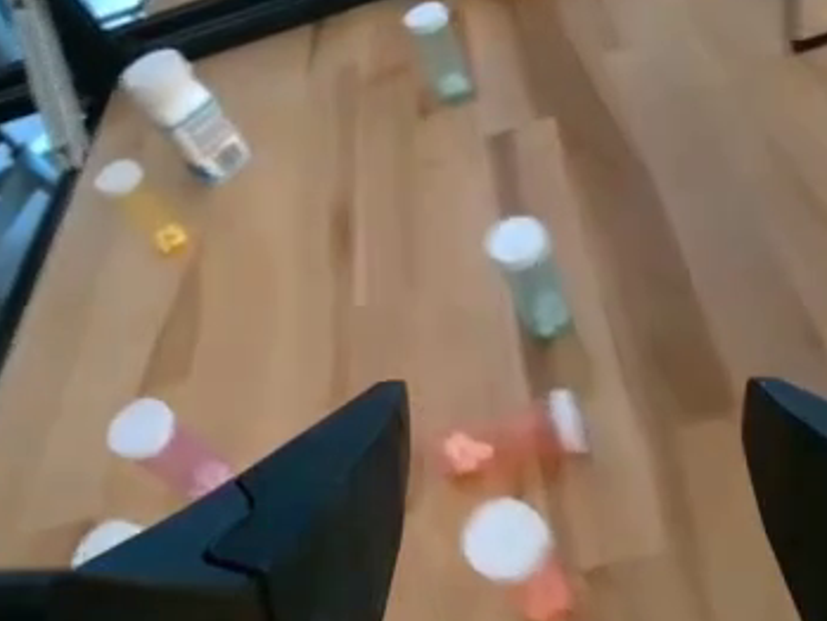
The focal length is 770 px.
### To stop the pink bottle located at 150,439 from being pushed sideways into the white cap located at 508,536, which side of the pink bottle located at 150,439 should a stopper go on, left or right, as the camera sees it?
[1] left
[2] right
2

### Which way in the image would the white cap located at 508,536 need to slide to cover the pink bottle located at 150,439, left or right?
[1] left
[2] right
1

### If someone said the pink bottle located at 150,439 is farther from the camera than the white-capped bottle located at 159,84, would they be wrong or right?
[1] right
[2] wrong
2

### Facing the lens head-on, would the white-capped bottle located at 159,84 be off to your right or left?
[1] right
[2] left
1

